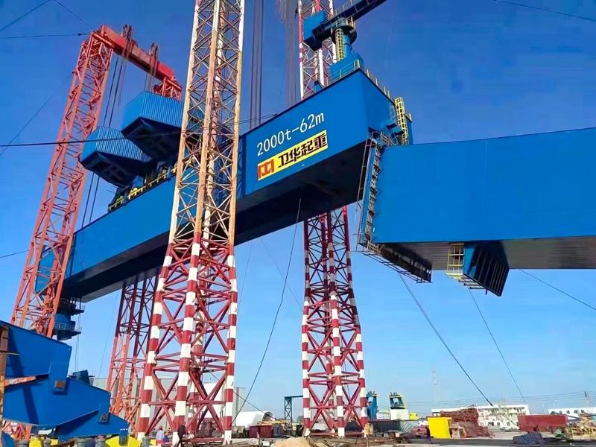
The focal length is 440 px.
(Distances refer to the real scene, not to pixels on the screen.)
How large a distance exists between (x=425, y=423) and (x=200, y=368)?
3726 centimetres

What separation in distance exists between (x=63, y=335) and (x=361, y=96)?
42218 mm

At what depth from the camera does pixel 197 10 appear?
3238cm

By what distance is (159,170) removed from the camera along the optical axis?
3856cm

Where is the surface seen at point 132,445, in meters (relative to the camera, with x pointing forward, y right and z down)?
(18.31, -6.83, 9.16)

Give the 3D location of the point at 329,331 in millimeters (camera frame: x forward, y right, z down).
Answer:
(31797, 2266, 7704)

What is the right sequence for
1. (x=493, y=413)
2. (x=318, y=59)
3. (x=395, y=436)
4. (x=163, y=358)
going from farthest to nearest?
(x=493, y=413) > (x=318, y=59) > (x=395, y=436) > (x=163, y=358)

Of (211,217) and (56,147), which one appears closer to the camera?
(211,217)

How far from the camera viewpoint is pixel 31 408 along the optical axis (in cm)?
1523

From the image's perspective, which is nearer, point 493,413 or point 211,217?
point 211,217

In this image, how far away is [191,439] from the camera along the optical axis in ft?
76.4

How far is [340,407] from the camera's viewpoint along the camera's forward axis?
94.4 feet

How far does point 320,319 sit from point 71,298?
30424 mm

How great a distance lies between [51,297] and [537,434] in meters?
40.8

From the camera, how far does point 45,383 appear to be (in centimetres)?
1548

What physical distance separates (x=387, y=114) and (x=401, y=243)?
8002mm

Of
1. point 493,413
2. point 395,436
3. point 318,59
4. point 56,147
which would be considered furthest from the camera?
point 493,413

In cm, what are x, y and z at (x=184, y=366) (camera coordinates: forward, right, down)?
(2242, -573, 724)

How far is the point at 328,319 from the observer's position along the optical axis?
107ft

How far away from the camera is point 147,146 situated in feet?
121

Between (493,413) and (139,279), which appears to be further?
(493,413)

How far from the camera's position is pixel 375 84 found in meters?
24.8

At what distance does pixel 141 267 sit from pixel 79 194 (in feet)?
38.8
